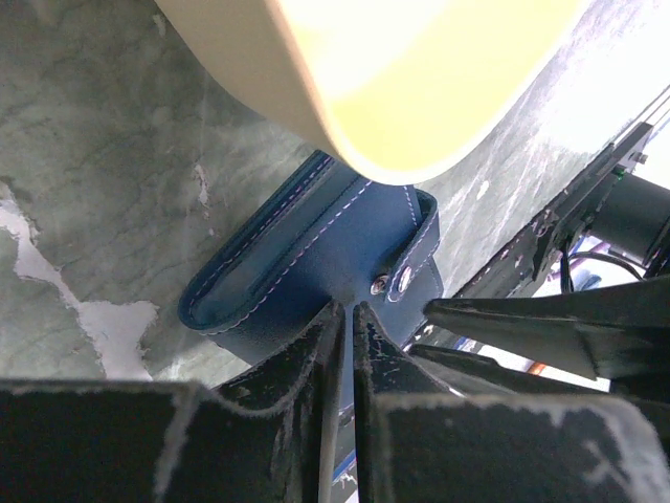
What's the depth of the spot at pixel (140, 199) in this frame (centimeters)?
Answer:
Depth: 10.0 centimetres.
the depth at the spot at pixel (411, 134) (centimeters)?
Answer:
It's roughly 9.7 centimetres from the lens.
Would you say the spot at pixel (450, 95) sits under 20 centimetres away from the camera? (Y/N)
Answer:
Y.
Which one's nearer, the spot at pixel (163, 262) or the spot at pixel (188, 444)?
Answer:
The spot at pixel (188, 444) is nearer the lens.
Determine the distance from the spot at pixel (163, 262) to the spot at pixel (140, 199). (in centimeters)
Answer:
Roughly 1.9 centimetres.
What's farther from the viewpoint: the spot at pixel (194, 197) or the spot at pixel (610, 87)?
Answer:
The spot at pixel (610, 87), I'd say.
The spot at pixel (610, 87) to the spot at pixel (194, 197), how far (centimeters)?
Answer:
I get 30.4 centimetres.
